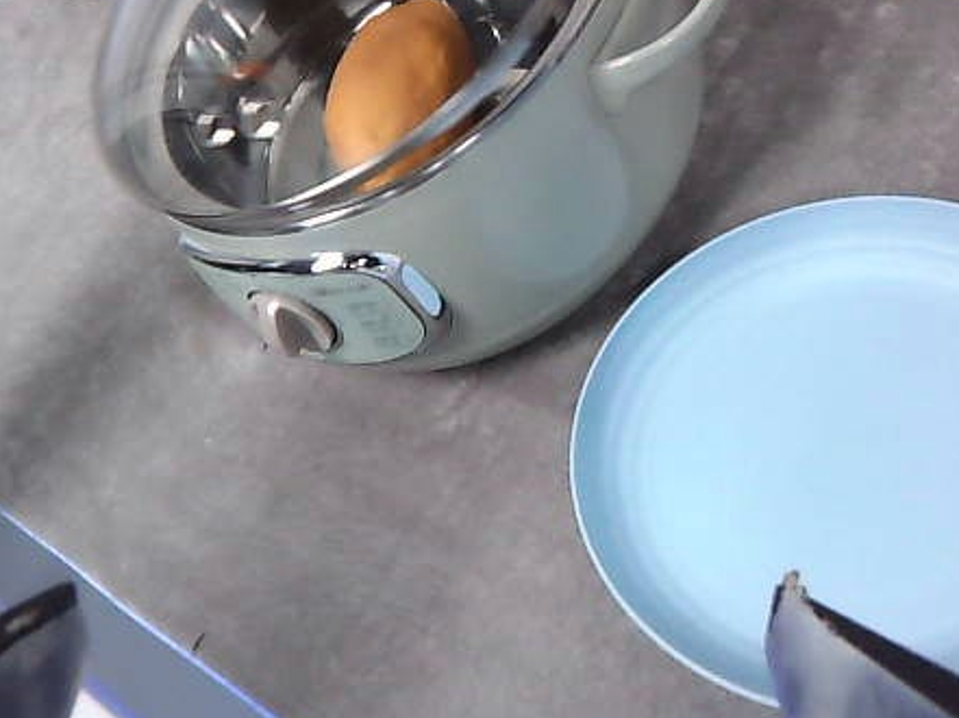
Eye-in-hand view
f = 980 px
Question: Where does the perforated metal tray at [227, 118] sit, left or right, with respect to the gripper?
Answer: left

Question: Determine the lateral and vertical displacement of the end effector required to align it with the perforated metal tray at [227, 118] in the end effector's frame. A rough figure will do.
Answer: left: 0.10 m; up: 0.04 m

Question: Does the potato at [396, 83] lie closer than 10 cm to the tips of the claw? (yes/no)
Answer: no

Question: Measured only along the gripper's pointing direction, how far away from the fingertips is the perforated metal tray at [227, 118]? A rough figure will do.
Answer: 0.38 m

